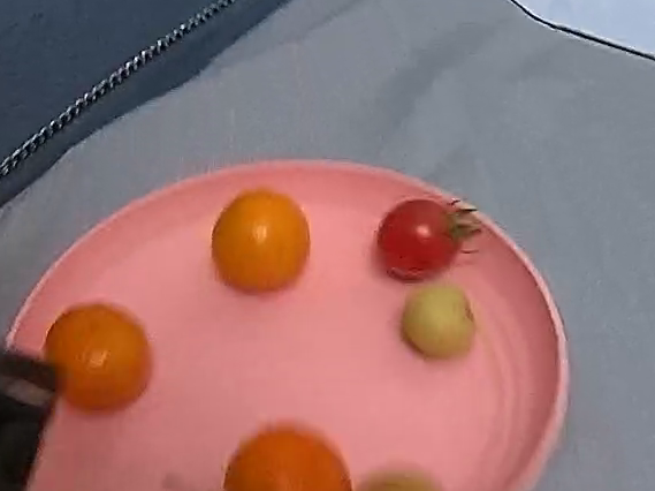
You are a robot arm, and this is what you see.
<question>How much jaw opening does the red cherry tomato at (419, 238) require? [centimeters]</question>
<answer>About 3.8 cm.</answer>
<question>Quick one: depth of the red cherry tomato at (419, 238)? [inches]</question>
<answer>The red cherry tomato at (419, 238) sits about 13.0 in away.</answer>
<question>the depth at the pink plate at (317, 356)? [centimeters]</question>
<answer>It's about 31.8 cm away.</answer>
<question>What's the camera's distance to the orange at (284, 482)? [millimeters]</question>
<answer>Close to 251 mm.</answer>
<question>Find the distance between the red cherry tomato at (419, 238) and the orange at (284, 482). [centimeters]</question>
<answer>~12.0 cm</answer>
